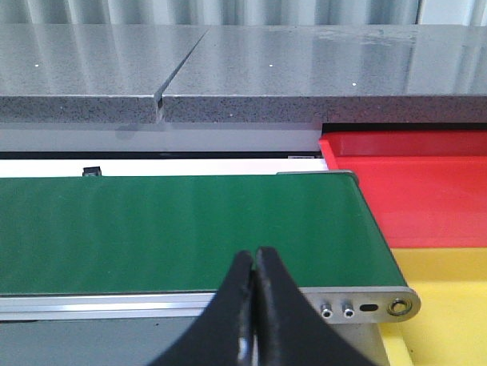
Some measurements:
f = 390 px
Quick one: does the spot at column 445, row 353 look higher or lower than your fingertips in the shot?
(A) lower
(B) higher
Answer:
A
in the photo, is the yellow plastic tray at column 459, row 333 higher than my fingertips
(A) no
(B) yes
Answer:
A
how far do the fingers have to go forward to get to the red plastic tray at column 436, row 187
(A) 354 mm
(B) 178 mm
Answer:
A
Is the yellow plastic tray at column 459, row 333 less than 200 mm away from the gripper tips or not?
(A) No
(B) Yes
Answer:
A
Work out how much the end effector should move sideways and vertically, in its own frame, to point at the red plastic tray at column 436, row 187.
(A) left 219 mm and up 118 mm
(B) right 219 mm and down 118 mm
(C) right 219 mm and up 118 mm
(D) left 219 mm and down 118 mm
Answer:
B
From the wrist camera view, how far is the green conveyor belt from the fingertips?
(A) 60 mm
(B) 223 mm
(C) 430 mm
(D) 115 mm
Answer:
B
